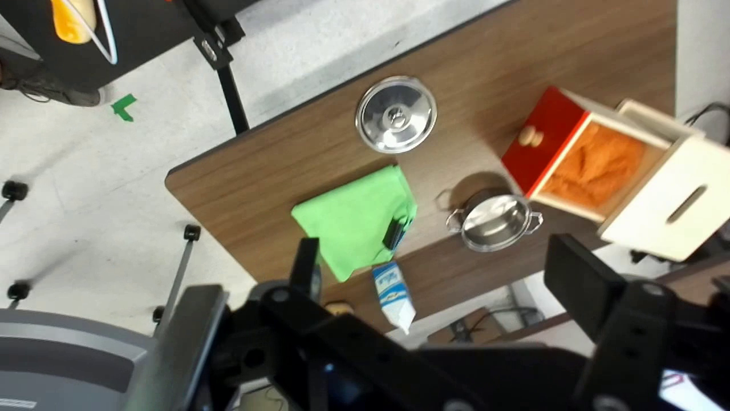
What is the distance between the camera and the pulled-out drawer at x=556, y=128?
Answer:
Roughly 0.459 meters.
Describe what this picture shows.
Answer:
A wooden tabletop seen from above holds a metal pot, its lid, a folded cloth and a small open drawer, with black gripper parts in the foreground.
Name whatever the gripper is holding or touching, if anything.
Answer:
Nothing
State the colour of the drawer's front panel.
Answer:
The drawer's front panel is red.
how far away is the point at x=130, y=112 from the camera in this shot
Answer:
Roughly 1.128 meters.
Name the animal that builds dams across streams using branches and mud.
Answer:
The beaver
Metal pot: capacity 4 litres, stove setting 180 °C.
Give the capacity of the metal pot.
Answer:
4 litres
